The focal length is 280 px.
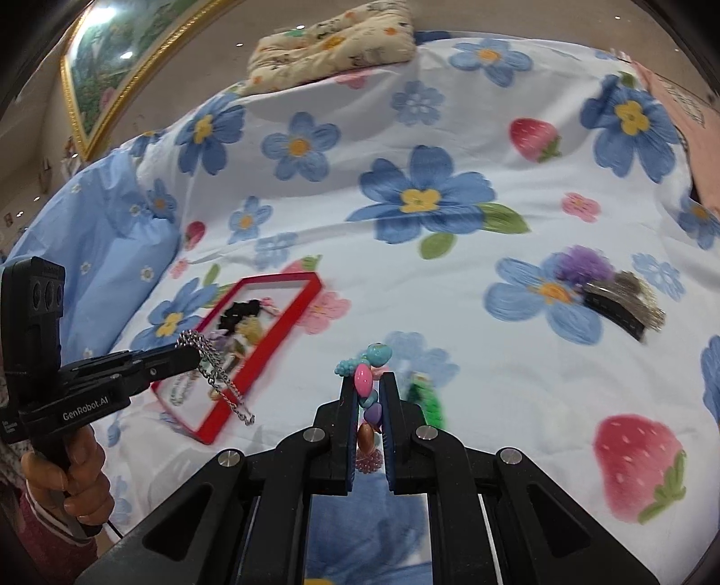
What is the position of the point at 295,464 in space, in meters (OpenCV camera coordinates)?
(-0.019, 0.043, 0.066)

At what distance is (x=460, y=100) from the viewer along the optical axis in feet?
1.378

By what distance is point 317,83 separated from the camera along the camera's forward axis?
0.447 metres

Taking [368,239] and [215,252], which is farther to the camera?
[215,252]

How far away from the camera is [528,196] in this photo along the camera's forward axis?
405mm

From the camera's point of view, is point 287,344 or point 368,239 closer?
point 287,344

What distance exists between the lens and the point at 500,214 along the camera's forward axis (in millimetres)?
398

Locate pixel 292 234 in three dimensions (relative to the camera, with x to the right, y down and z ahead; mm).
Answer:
(-151, -154, 544)

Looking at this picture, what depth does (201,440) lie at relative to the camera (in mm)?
245

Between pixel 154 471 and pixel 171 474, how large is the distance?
35mm

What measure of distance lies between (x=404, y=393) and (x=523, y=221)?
0.341m

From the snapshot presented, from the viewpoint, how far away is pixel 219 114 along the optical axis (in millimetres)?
493

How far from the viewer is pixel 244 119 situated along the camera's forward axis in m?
0.497

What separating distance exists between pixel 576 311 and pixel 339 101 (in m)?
0.574

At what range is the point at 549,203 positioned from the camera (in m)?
0.383

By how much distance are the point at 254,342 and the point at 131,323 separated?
0.548 metres
